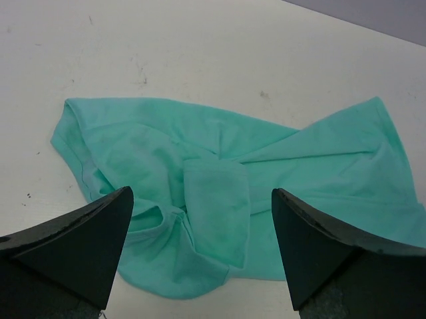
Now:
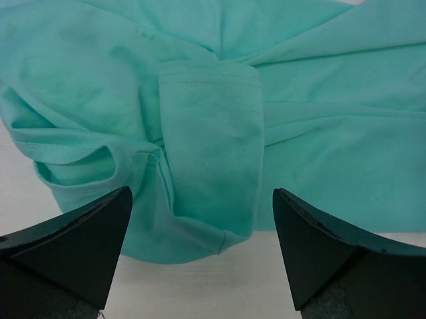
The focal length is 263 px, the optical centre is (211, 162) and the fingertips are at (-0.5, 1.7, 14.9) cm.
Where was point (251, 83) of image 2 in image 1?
[240, 173]
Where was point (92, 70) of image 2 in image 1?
[144, 161]
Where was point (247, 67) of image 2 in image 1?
[237, 163]
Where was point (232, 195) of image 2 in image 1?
[230, 244]
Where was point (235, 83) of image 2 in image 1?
[231, 173]
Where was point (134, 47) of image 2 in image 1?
[167, 149]
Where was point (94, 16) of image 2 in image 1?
[147, 131]
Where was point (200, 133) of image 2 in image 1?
[210, 203]
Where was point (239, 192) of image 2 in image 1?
[235, 241]
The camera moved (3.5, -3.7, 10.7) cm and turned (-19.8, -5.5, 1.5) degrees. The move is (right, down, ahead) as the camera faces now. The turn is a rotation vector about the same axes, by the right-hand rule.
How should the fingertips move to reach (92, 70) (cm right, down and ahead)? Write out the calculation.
Match in image 1: (144, 161)
Lens distortion: small
With the camera's turn undone = (144, 161) rotated by (19.8, 5.5, -1.5) degrees = (166, 69)
Disparity in x = 166 - 92 = 74 px
Pixels from centre = 166 - 211 = -45 px
Depth = (focal length · move right - pixels from centre · move ahead) / disparity = (263 · 3.5 - (-45) · 10.7) / 74 = (920.5 - (-481.5)) / 74 = 1402 / 74 = 18.9 cm
Right of the camera = (x - centre x) · depth / focal length = (92 - 211) · 18.9 / 263 = -8.6 cm
Down from the camera = (y - centre y) · depth / focal length = (70 - 162) · 18.9 / 263 = -6.6 cm
From the fingertips = (right, down, depth) - fingertips = (-8.6, -6.6, 18.9) - (-0.5, 1.7, 14.9) = (-8.1, -8.3, 4.0) cm
Is that point where the fingertips would close? no
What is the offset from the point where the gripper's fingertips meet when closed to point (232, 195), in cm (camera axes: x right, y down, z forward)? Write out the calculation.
Match in image 1: (230, 244)
Lens distortion: small
With the camera's turn undone = (230, 244) rotated by (19.8, 5.5, -1.5) degrees = (255, 150)
Disparity in y = 150 - 195 = -45 px
Pixels from centre = 150 - 162 = -12 px
Depth = (focal length · move down - pixels from centre · move ahead) / disparity = (263 · (-3.7) - (-12) · 10.7) / (-45) = (-973.1 - (-128.4)) / (-45) = -844.7 / (-45) = 18.8 cm
Right of the camera = (x - centre x) · depth / focal length = (232 - 211) · 18.8 / 263 = 1.5 cm
Down from the camera = (y - centre y) · depth / focal length = (195 - 162) · 18.8 / 263 = 2.4 cm
From the fingertips = (right, down, depth) - fingertips = (1.5, 2.4, 18.8) - (-0.5, 1.7, 14.9) = (2.0, 0.7, 3.9) cm
Is that point where the fingertips would close? no
